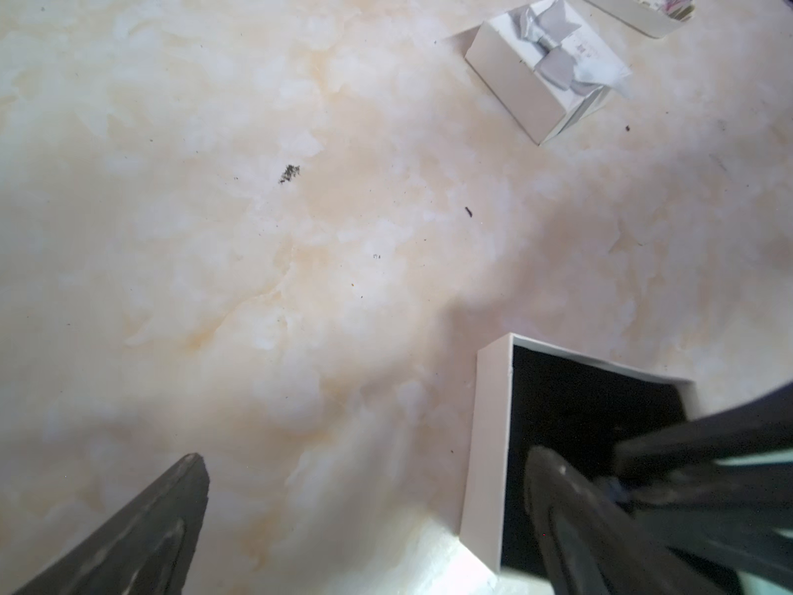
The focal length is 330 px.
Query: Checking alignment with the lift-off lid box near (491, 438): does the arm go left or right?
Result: Right
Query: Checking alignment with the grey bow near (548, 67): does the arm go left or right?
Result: Right
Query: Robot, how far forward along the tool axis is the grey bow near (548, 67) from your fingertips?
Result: 16.7 centimetres
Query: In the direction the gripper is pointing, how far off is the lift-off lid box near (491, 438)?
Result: 2.6 centimetres
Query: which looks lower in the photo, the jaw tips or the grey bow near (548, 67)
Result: The jaw tips
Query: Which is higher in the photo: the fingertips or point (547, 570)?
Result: The fingertips
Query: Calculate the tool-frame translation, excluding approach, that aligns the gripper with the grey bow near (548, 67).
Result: Right by 10.9 centimetres; up by 10.6 centimetres
